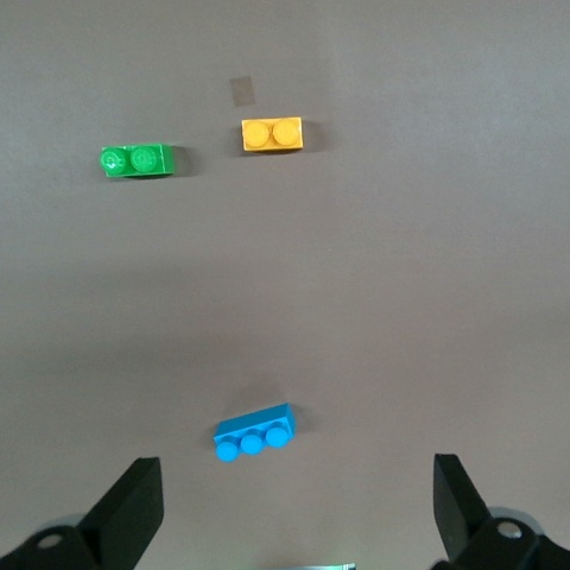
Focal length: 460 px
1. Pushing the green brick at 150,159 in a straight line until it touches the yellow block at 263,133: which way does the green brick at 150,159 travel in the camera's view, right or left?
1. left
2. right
2. right
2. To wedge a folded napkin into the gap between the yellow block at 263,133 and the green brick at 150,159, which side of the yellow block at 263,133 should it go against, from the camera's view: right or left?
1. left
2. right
1. left
